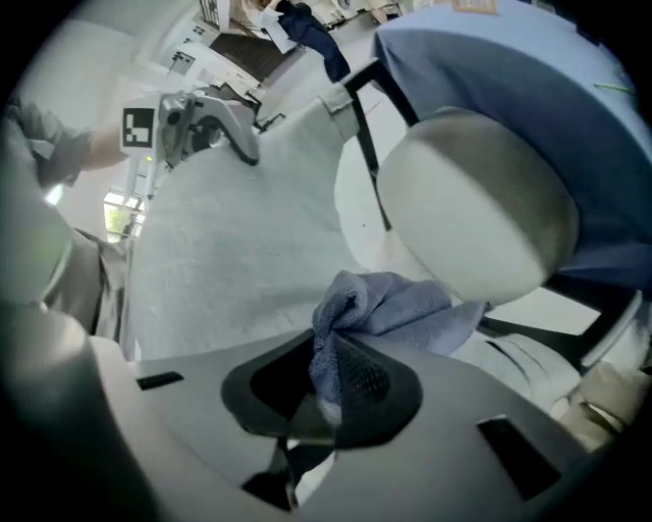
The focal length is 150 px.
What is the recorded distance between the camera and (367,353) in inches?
2.91

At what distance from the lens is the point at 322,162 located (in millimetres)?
266

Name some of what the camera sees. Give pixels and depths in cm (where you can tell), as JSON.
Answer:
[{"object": "blue cloth", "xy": [383, 306], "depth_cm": 11.7}, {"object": "seat", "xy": [468, 204]}]

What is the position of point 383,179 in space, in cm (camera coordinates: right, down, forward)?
(15.0, -20.5, 36.9)

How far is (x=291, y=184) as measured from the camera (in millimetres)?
220

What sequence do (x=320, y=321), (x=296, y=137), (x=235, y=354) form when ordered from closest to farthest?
(x=235, y=354) < (x=320, y=321) < (x=296, y=137)

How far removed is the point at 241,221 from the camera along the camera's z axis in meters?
0.151

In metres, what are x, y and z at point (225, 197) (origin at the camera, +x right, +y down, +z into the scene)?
(-0.110, -0.066, 0.145)

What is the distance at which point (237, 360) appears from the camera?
6.2 cm

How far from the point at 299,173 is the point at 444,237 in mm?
293

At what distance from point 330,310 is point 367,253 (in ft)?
2.570

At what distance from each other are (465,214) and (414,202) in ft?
0.353

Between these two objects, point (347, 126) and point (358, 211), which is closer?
point (347, 126)

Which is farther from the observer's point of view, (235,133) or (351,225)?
(351,225)

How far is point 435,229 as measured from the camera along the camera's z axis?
0.269 m

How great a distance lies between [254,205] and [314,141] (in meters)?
0.178

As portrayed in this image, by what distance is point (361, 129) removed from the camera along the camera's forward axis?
29.5 centimetres

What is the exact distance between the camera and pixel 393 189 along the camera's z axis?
0.339m
